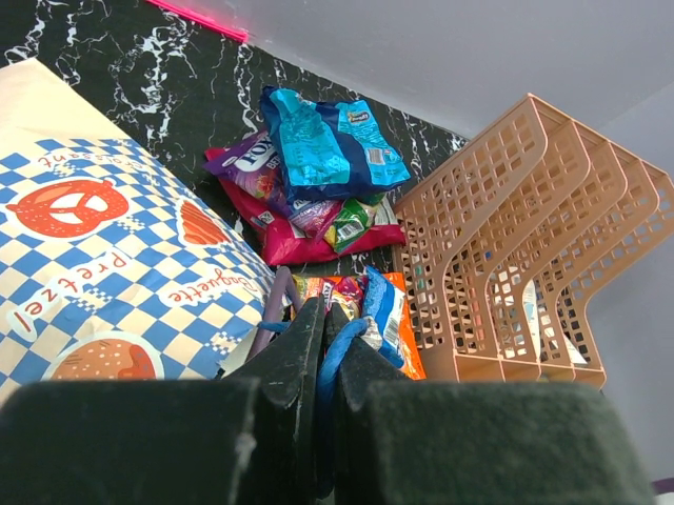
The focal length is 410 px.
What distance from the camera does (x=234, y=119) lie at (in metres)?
0.593

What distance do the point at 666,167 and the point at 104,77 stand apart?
3.250ft

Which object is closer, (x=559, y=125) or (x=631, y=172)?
(x=559, y=125)

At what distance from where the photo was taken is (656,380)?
0.740m

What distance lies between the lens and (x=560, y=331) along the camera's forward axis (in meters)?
0.630

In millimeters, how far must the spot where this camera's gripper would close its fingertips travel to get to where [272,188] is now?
363

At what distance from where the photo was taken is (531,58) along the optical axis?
76.3cm

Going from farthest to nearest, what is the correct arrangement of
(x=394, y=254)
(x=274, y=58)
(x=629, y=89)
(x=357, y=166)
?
1. (x=629, y=89)
2. (x=274, y=58)
3. (x=394, y=254)
4. (x=357, y=166)

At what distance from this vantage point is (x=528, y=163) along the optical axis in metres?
0.450

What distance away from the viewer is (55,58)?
48.9 centimetres

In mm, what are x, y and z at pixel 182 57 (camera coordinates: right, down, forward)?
(-213, -288, 594)

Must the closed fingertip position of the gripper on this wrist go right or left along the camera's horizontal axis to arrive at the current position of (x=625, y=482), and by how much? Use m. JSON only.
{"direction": "right", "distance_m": 0.023}

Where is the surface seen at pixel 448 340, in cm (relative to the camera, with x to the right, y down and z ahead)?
(14.5, 10.4, 50.4)

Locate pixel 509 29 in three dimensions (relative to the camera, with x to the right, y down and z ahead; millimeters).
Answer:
(314, -394, 712)

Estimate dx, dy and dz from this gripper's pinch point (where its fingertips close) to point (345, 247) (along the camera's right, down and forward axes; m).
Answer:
(0.024, -0.029, 0.394)

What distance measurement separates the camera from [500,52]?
748 millimetres

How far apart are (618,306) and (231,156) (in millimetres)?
797

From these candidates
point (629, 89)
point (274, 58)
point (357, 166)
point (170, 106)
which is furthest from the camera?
point (629, 89)

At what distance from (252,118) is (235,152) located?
11.6 cm

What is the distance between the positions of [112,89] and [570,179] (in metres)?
0.571

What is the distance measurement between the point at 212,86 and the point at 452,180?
36.9cm

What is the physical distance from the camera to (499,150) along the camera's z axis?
1.607 ft

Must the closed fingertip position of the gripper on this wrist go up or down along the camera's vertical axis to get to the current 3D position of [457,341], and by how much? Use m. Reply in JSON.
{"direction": "down", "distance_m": 0.107}

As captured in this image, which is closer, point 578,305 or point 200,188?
point 200,188

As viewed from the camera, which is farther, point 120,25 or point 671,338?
point 671,338

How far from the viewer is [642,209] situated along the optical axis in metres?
0.560

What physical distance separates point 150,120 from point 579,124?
1.765 ft
